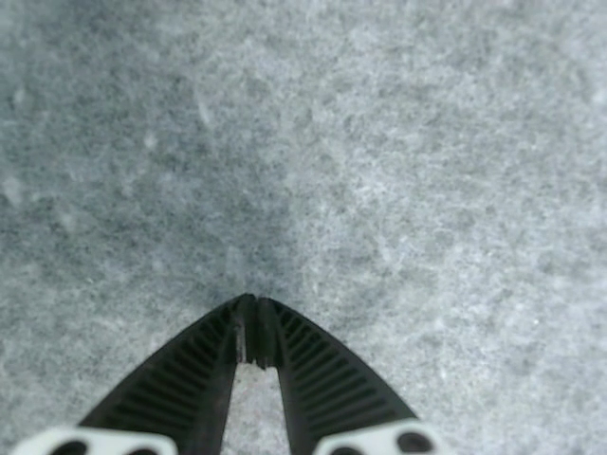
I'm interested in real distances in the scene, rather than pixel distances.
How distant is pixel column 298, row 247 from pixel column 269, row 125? About 3.5 cm
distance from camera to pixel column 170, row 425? About 8.0 cm
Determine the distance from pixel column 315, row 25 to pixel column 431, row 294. About 8.0 cm
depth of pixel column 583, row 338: About 12.4 cm
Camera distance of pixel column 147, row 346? About 12.8 cm
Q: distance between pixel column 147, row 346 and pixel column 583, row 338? About 12.7 cm
